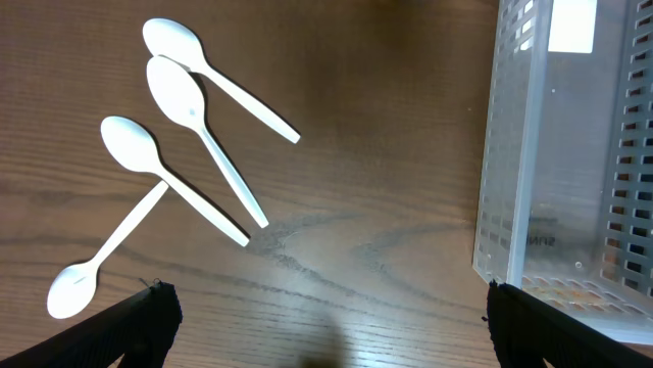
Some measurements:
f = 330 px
Operator: To push the white handle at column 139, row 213 away from the gripper, which side of it should your hand go on, left or right, as seen from the camera?
Robot: right
Operator: Which side edge, left or right, would the white handle leave the frame through if it took the longest horizontal path out?
Robot: right
